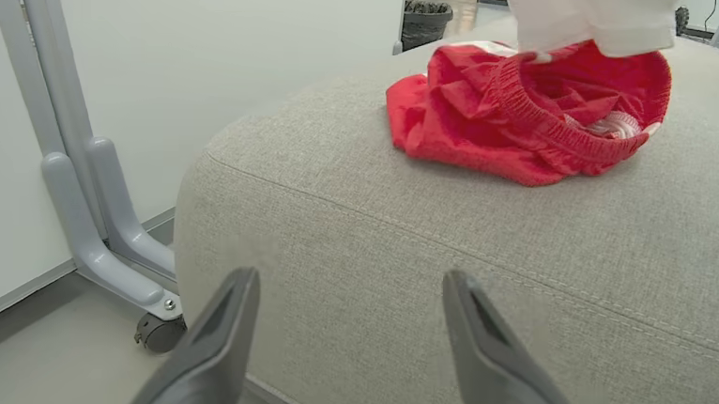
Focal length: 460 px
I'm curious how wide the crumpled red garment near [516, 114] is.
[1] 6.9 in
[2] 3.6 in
[2]
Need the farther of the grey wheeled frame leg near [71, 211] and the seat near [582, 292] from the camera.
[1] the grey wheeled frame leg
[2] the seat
[1]
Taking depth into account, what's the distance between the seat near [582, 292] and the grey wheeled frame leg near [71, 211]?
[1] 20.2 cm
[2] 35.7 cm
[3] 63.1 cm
[3]
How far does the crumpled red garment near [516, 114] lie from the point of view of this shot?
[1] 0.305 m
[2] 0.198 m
[1]
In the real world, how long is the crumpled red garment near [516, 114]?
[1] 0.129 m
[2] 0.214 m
[2]
